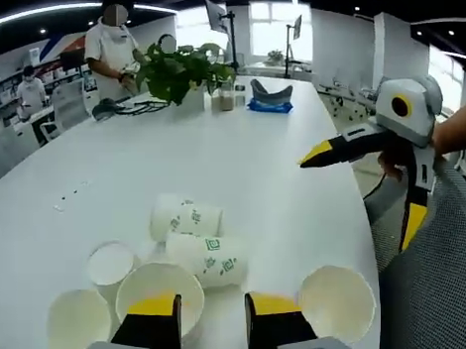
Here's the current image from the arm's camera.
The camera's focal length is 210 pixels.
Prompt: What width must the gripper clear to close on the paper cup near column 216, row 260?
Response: Approx. 5.2 centimeters

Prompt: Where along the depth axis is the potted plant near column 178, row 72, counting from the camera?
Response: Approx. 62.0 centimeters

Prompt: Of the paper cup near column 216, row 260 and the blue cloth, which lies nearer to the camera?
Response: The paper cup

